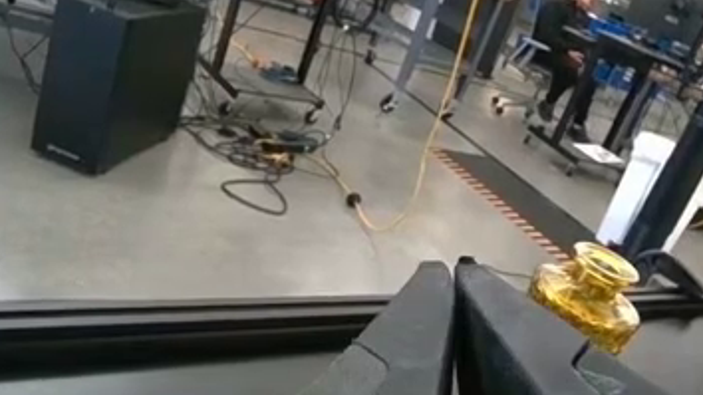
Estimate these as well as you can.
which way to nudge the arm for the yellow vase, left or right -> Right
Along the gripper's pointing direction, would the yellow vase lie beyond a 10 cm advance? Answer yes or no. -> Yes
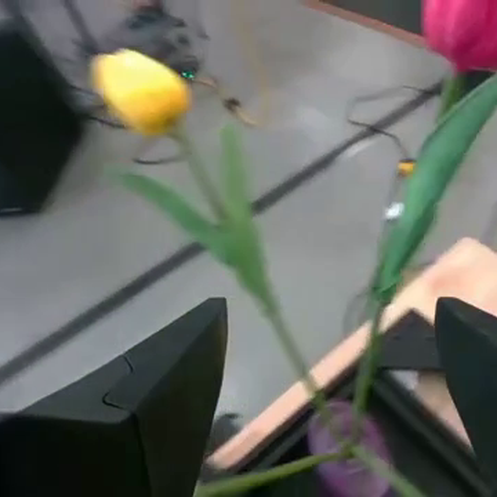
which way to nudge the arm for the yellow tulip @ column 140, row 90, left or right -> Left
Along the gripper's pointing direction, would the yellow tulip @ column 140, row 90 lie beyond a 7.3 cm advance? Answer yes or no. -> Yes
